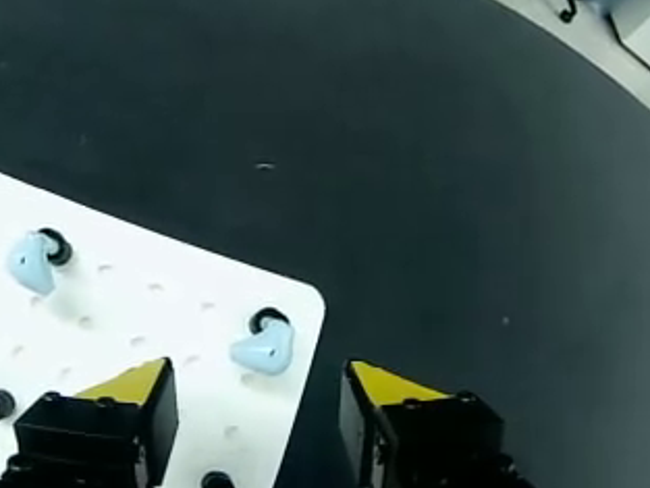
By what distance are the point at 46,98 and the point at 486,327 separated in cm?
22.5

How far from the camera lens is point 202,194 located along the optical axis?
168mm

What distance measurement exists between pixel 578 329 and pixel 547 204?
0.239 feet

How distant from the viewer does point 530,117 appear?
24.5cm

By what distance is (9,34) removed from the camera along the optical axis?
0.15m

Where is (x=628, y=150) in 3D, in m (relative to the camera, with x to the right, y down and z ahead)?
(0.244, -0.065, 0.281)

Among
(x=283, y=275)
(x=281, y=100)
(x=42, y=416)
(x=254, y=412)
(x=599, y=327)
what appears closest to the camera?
(x=42, y=416)

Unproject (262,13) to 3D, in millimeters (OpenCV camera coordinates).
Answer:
(-30, -119, 202)

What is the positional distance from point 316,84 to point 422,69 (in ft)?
0.22

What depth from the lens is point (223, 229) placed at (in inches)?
6.57

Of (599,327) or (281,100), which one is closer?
(281,100)

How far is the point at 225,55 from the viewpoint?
18.8cm

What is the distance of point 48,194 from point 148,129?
0.166ft

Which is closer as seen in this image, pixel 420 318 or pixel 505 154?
pixel 420 318

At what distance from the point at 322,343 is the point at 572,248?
0.528ft

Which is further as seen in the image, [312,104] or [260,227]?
[312,104]

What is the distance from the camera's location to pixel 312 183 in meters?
0.18

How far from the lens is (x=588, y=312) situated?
0.22 meters

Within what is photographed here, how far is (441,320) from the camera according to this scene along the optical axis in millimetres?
187

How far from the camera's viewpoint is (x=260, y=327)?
5.81 inches

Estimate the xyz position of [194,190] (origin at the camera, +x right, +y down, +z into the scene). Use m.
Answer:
(-0.052, -0.021, 0.167)

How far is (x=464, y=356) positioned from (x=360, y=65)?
150mm

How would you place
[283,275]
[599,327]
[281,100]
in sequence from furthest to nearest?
[599,327], [281,100], [283,275]
